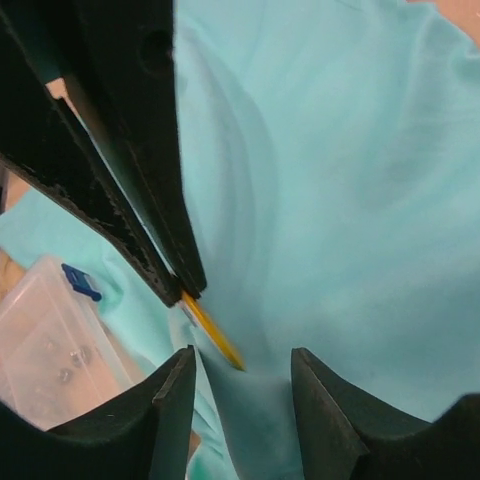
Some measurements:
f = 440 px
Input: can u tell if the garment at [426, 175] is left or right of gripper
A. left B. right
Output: B
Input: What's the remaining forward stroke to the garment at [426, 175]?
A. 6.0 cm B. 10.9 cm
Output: B
